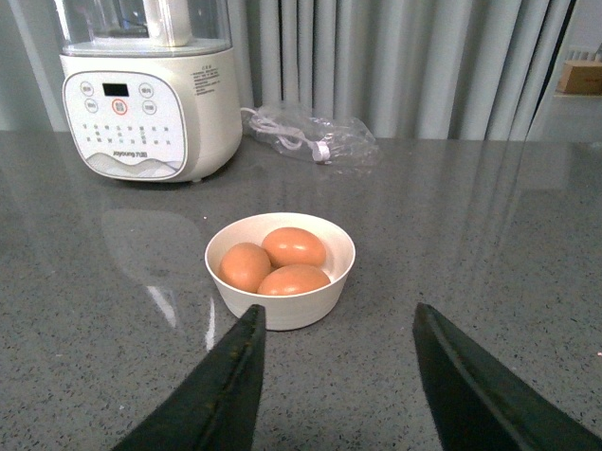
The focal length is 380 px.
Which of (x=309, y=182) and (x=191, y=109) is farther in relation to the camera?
(x=309, y=182)

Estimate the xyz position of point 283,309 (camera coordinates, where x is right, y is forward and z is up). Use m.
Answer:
(-0.012, 0.264, -0.059)

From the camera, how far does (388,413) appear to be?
0.231m

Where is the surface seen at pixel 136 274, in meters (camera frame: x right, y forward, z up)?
(-0.154, 0.352, -0.046)

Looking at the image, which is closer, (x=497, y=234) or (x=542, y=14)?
(x=497, y=234)

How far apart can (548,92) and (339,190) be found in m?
0.464

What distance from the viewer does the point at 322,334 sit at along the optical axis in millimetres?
288

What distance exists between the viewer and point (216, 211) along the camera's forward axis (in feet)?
1.506

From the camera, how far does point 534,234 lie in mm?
413

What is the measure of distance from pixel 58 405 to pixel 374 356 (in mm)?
210

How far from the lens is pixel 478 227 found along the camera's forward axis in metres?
0.428

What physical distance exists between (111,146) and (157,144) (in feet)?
0.201

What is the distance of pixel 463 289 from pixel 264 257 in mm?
178

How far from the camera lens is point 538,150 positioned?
0.658 metres

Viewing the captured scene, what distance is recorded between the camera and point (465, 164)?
60.4cm

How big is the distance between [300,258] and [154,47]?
0.315 meters

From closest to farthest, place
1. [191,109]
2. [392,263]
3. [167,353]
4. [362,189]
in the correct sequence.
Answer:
[167,353] → [392,263] → [191,109] → [362,189]

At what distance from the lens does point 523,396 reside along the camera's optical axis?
0.218 feet

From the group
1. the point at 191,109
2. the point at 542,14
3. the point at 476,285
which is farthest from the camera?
the point at 542,14

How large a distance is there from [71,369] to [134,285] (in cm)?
9.2

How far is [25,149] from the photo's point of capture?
2.166ft

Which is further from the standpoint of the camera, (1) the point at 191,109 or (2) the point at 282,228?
(1) the point at 191,109

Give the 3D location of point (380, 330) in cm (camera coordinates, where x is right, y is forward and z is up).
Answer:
(6.2, 29.1, -8.1)
